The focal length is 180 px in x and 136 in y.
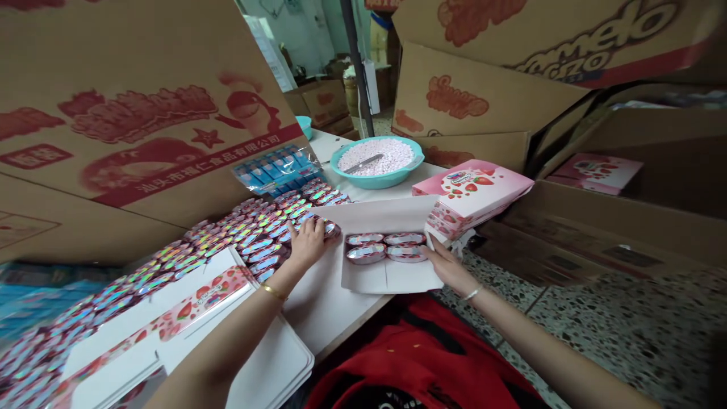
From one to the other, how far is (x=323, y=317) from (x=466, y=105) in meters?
0.70

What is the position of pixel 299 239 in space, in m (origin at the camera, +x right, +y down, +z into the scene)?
(-0.144, 0.108, 0.414)

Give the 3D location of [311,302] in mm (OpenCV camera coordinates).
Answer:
(-112, 291, 398)

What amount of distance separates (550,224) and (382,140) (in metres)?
0.62

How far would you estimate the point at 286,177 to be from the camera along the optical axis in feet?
1.90

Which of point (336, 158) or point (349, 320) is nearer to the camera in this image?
point (349, 320)

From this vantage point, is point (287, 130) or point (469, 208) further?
point (287, 130)

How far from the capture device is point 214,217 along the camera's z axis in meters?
0.70

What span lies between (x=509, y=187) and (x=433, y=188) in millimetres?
142

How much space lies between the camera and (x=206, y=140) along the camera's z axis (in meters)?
0.44

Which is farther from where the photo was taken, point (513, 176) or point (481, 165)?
point (481, 165)

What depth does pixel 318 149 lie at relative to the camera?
2.987 ft

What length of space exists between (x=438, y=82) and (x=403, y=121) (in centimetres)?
18.6

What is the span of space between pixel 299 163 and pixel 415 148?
38.8cm

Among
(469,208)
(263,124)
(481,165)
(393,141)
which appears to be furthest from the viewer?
(393,141)

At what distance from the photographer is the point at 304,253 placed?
1.230ft

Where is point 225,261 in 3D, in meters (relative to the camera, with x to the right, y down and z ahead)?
(-0.328, 0.182, 0.429)

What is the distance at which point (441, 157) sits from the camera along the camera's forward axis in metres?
0.60

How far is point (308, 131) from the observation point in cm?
90.5

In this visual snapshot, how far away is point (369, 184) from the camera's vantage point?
1.858 ft

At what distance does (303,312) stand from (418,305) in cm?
26.7

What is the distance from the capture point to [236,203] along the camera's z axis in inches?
27.27

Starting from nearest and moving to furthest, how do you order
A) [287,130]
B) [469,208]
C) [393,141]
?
[469,208] < [287,130] < [393,141]
